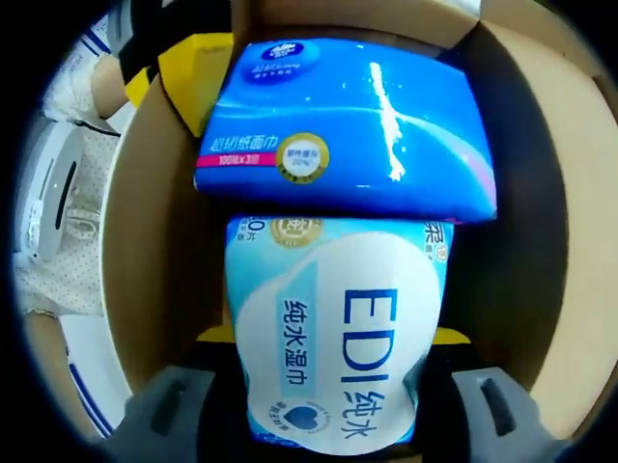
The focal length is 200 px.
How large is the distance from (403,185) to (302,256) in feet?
0.144

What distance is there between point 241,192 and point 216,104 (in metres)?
0.046

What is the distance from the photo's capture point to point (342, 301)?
6.3cm

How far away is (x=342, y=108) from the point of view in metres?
0.067

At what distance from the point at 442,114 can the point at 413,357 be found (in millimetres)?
103

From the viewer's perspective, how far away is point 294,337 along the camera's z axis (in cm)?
6.1

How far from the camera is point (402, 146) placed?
6.8 centimetres

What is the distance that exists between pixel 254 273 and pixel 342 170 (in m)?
0.047

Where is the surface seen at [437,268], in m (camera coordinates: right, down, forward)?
(0.041, 0.012, 0.066)

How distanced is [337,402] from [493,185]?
11.7 cm

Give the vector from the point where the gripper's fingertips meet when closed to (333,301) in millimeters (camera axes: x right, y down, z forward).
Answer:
(-9, -34, -65)

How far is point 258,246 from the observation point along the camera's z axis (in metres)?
0.068

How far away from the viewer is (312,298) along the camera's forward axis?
0.063m

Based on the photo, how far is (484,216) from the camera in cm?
7.3

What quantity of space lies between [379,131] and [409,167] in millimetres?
18

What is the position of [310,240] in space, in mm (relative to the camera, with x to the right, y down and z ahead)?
(-5, 2, 67)

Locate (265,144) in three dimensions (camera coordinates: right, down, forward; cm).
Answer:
(-2.3, -3.4, 6.8)

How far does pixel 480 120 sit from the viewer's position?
0.070 metres

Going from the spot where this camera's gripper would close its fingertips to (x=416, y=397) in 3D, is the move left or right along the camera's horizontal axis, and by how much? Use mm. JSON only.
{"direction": "right", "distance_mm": 26}

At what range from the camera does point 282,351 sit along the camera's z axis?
0.061 m

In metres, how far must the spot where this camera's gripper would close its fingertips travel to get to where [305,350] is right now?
0.071
